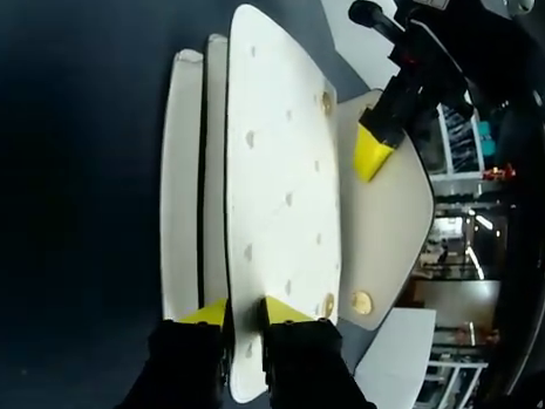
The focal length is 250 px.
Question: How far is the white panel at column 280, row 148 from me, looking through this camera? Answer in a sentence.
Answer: The white panel at column 280, row 148 sits 131 mm from the camera.

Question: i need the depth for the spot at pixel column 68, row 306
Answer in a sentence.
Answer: The camera's distance to the spot at pixel column 68, row 306 comes out to 80 mm.

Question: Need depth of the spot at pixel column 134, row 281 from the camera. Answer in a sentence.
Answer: Relative to the camera, the spot at pixel column 134, row 281 sits at a depth of 111 mm.

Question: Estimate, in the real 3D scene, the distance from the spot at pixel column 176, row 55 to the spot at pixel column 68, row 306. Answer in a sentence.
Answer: The real-world distance between the spot at pixel column 176, row 55 and the spot at pixel column 68, row 306 is approximately 160 mm.

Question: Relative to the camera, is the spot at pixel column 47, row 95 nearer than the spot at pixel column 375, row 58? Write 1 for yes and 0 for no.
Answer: 1

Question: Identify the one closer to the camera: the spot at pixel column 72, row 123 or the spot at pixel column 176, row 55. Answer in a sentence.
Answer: Of the spot at pixel column 176, row 55 and the spot at pixel column 72, row 123, the one nearer the lens is the spot at pixel column 72, row 123.

